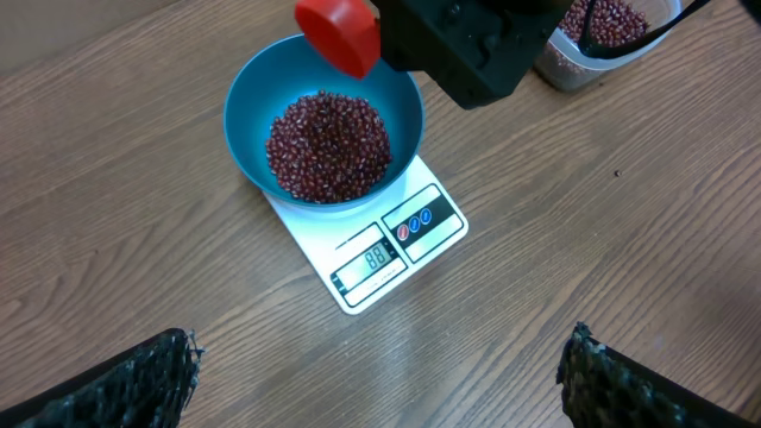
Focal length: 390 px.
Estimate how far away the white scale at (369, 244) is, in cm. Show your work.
Real size ≈ 15.1 cm
Edge pixels: (308, 258), (433, 175)
Size in the image = √((433 − 308)² + (258 − 175)²) = 150 px
Distance = focal length × real size ÷ size in the image = 390 × 15.1 ÷ 150 = 39.3 cm
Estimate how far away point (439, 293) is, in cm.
38.5
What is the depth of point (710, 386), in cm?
37.5
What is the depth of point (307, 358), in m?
0.358
